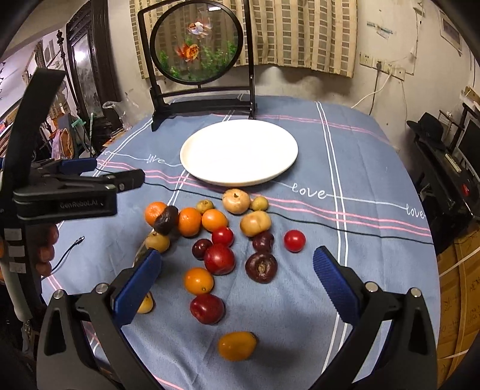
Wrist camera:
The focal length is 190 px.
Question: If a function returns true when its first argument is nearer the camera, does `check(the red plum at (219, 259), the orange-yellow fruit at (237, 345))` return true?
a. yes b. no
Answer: b

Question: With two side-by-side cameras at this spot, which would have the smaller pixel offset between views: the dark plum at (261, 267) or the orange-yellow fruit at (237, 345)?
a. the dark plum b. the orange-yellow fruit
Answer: a

